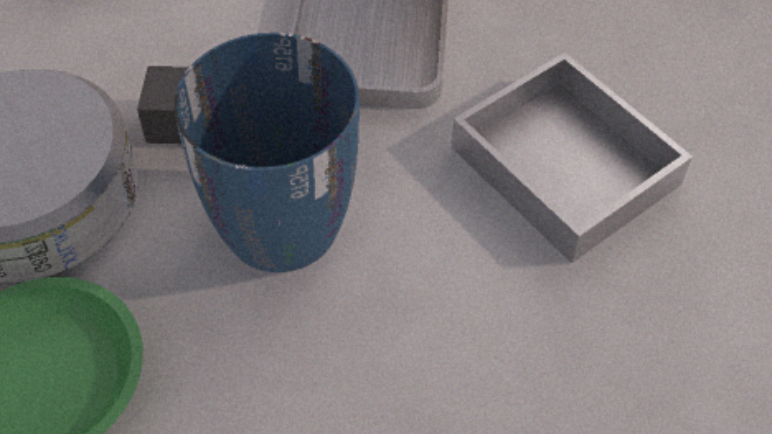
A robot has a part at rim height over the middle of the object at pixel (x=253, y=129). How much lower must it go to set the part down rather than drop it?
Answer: 6.6 centimetres
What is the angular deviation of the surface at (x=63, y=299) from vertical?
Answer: 37 deg
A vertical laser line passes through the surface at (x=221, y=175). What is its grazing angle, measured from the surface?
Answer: 0 deg
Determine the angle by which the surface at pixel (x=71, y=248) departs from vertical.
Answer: 0 deg
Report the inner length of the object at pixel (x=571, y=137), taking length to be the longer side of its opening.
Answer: 6.6 centimetres
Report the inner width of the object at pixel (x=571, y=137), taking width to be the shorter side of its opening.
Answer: 5.7 centimetres
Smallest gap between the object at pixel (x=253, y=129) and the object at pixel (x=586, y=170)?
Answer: 5.1 centimetres
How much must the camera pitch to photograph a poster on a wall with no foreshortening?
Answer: 55 deg
